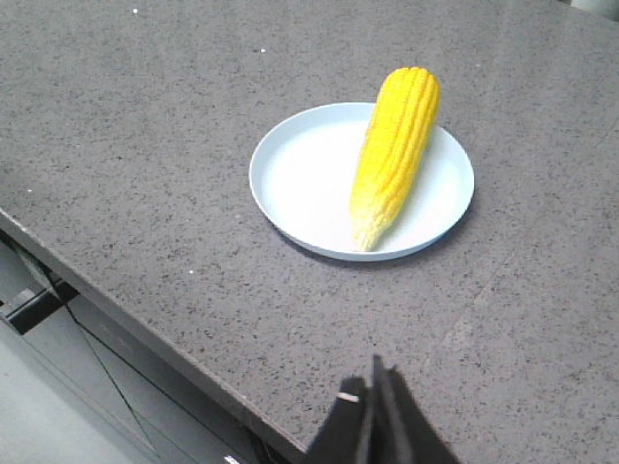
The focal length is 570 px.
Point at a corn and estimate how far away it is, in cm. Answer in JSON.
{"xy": [394, 151], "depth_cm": 44.2}
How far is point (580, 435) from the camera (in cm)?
35.1
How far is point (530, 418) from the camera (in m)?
0.356
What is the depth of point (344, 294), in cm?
41.0
